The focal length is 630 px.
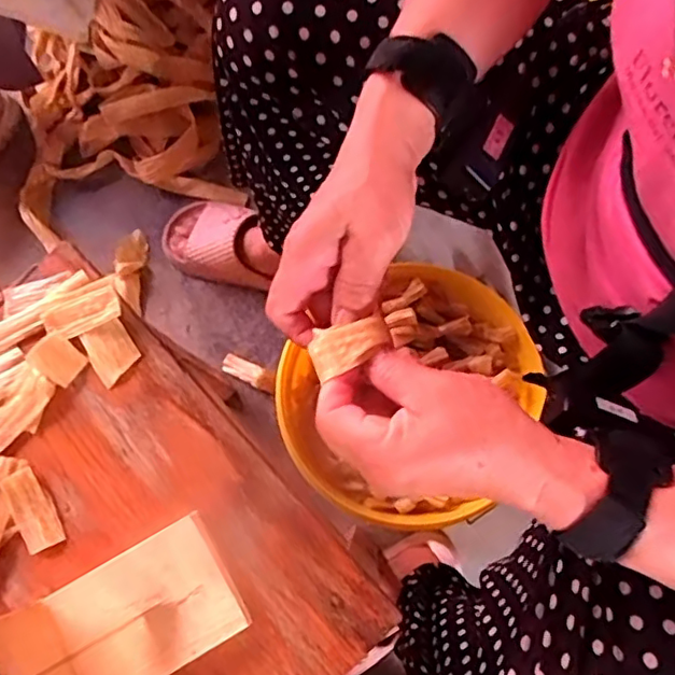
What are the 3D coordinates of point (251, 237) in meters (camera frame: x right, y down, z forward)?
(-0.107, -0.125, 0.790)

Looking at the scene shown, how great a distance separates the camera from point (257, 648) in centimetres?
38.4

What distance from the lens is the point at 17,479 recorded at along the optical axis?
0.41 m

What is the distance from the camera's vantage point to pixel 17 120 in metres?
0.90

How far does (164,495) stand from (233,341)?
1.469ft

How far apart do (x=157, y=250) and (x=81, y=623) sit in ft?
1.96

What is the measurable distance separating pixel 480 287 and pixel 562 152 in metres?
0.20

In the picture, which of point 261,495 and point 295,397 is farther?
point 295,397

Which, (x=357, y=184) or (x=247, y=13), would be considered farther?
(x=247, y=13)

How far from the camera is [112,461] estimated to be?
412 millimetres

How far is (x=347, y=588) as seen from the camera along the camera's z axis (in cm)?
38.6

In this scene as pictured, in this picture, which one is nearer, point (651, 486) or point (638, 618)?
point (651, 486)

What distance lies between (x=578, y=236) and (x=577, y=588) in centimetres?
22.7

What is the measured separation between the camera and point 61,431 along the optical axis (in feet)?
1.37

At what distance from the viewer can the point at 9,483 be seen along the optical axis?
403mm

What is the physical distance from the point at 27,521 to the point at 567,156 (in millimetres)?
431

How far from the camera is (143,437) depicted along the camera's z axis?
413 mm

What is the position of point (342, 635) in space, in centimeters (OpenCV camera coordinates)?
(0.3, 18.0, 37.8)

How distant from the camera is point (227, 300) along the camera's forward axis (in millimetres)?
857

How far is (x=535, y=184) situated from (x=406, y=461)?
0.28 meters

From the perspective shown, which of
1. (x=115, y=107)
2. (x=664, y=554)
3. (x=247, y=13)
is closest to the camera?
(x=664, y=554)

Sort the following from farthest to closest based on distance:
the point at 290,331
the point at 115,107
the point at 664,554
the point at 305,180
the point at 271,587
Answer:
1. the point at 115,107
2. the point at 305,180
3. the point at 271,587
4. the point at 290,331
5. the point at 664,554

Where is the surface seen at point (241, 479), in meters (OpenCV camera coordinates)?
(-0.061, 0.091, 0.405)
